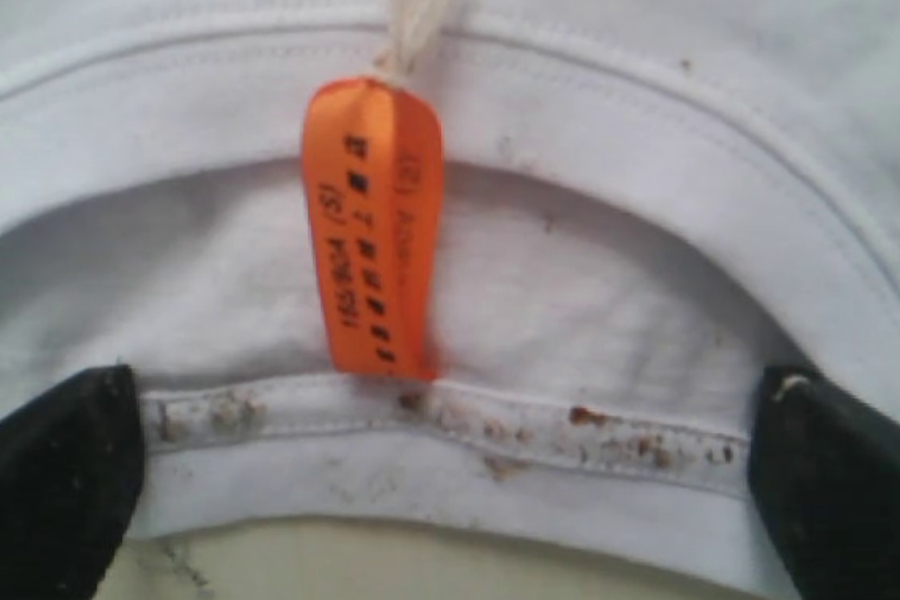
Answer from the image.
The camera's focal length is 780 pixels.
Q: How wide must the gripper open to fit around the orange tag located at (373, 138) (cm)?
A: My estimate is 1.6 centimeters.
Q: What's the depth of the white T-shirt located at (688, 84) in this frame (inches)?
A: Approximately 4.1 inches.
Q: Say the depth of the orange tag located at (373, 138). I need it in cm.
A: About 8.7 centimeters.
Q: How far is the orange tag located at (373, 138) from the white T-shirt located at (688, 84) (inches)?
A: It's about 1.8 inches.
